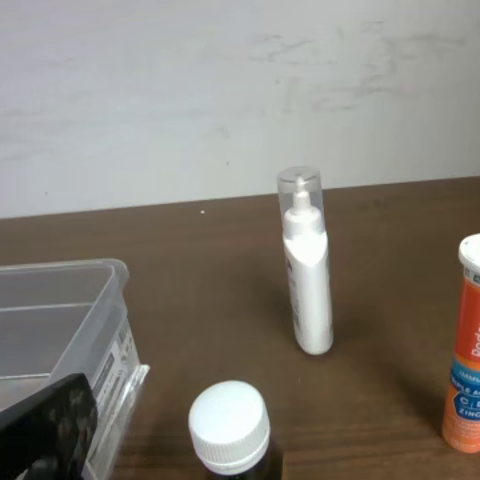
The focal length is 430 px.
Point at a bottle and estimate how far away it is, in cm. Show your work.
Location: (239, 455)
Opposite edges: (195, 447), (268, 425)
Apparent size = √((268 − 195)² + (447 − 425)²) = 76 px
True size ≈ 2.9 cm
Depth = focal length × true size ÷ apparent size = 430 × 2.9 ÷ 76 = 16.4 cm
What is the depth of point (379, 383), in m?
0.313
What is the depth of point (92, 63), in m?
0.545
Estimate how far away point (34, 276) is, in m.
0.301
